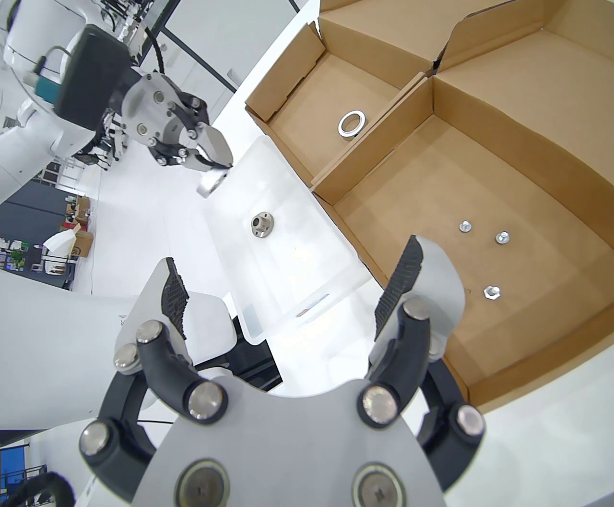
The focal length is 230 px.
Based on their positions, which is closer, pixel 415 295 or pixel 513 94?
pixel 415 295

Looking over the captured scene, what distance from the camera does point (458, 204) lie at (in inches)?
11.29

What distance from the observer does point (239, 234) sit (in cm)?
51.8

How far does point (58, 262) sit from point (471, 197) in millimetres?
5110

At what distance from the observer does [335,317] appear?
356 millimetres

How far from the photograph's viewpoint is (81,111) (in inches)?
6.35

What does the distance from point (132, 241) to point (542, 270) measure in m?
3.448

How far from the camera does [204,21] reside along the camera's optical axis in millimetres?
713

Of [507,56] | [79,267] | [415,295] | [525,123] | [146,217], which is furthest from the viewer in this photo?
[79,267]

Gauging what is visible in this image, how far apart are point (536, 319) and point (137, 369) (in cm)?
33.9

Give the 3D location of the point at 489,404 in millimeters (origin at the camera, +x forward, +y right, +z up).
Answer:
(181, 166, -137)

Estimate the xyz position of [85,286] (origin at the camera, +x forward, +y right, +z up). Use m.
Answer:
(3.549, -3.315, -0.664)

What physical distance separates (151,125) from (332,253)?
29.1 cm

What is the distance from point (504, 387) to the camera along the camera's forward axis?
18.9cm

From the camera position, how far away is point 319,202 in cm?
31.9

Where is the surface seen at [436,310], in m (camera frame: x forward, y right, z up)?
(0.075, 0.047, -0.022)

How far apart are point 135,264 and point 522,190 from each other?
3144 millimetres

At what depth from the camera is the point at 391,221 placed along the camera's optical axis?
0.333 m

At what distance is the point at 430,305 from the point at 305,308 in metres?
0.246

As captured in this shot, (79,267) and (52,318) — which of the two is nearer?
(52,318)

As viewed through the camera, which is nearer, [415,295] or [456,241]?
[415,295]

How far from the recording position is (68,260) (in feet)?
12.034

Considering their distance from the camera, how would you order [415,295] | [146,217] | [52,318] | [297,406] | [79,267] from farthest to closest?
[79,267] → [146,217] → [52,318] → [415,295] → [297,406]
